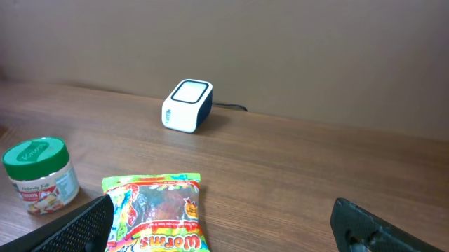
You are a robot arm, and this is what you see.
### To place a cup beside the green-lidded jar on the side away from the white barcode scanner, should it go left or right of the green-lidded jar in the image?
left

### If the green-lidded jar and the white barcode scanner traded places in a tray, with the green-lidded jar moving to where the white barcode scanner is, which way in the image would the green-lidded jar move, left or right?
right

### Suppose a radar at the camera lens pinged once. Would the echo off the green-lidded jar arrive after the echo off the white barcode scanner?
no

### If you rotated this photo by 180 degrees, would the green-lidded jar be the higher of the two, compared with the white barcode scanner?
yes

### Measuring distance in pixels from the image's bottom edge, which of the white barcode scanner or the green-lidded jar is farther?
the white barcode scanner

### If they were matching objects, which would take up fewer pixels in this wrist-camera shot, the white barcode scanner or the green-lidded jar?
the white barcode scanner

